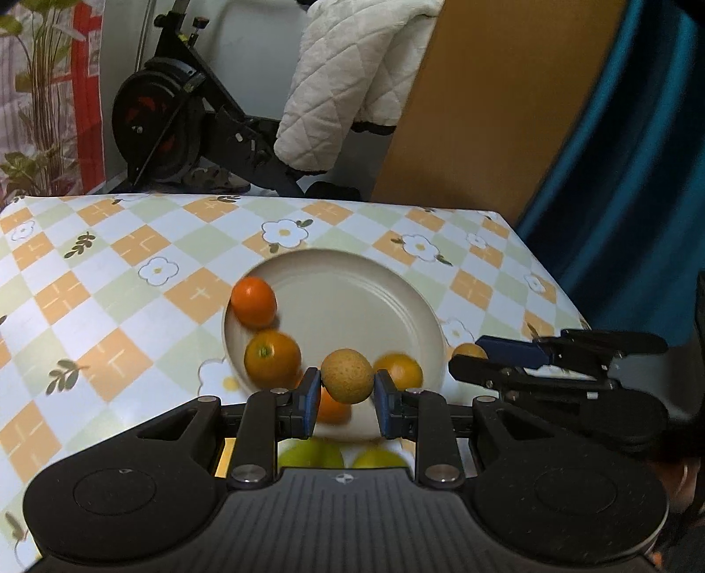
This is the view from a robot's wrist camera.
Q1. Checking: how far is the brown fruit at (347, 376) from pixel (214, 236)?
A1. Approximately 277 millimeters.

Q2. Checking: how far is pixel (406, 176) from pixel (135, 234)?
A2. Approximately 509 millimeters.

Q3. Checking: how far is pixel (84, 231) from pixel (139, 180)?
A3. Approximately 1021 millimeters.

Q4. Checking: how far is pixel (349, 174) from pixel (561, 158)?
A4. Approximately 866 millimeters.

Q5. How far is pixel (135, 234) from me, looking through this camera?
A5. Approximately 322 millimeters.

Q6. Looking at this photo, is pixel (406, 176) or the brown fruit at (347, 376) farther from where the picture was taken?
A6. Pixel (406, 176).

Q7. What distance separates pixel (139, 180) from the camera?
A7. Approximately 1089 millimeters.

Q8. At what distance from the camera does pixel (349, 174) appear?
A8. Approximately 1234 millimeters.

